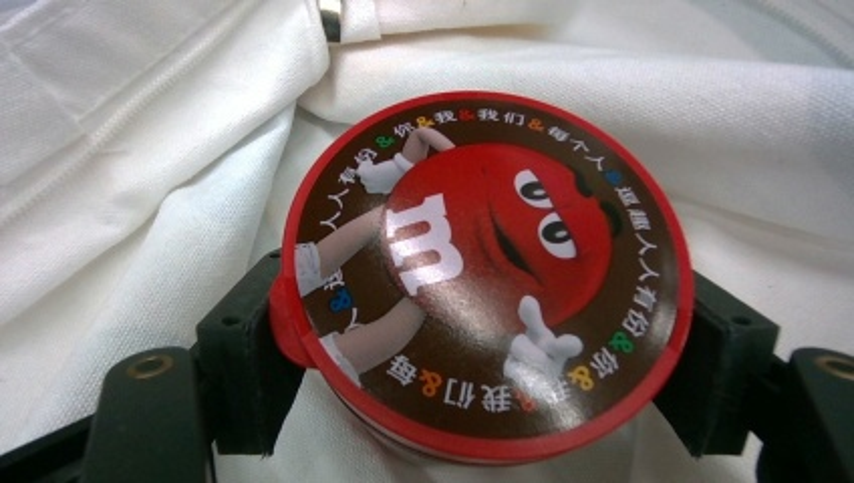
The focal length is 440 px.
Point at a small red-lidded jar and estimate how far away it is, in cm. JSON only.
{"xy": [482, 296], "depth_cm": 6.5}
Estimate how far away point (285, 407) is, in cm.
7.9
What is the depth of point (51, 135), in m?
0.114
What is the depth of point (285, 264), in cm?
6.9
